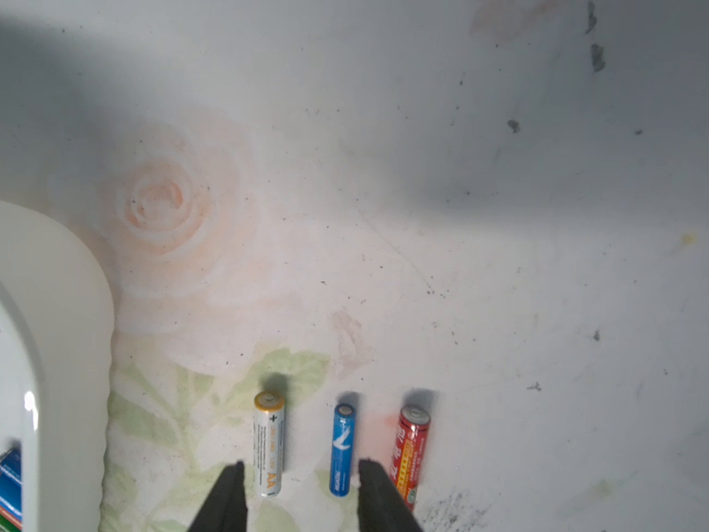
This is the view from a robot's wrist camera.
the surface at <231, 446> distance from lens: 18.2 cm
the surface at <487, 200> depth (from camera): 16.0 cm
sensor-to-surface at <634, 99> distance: 15.5 cm
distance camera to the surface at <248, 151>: 14.6 cm
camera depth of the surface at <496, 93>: 14.9 cm
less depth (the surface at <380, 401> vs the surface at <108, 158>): The surface at <108, 158>
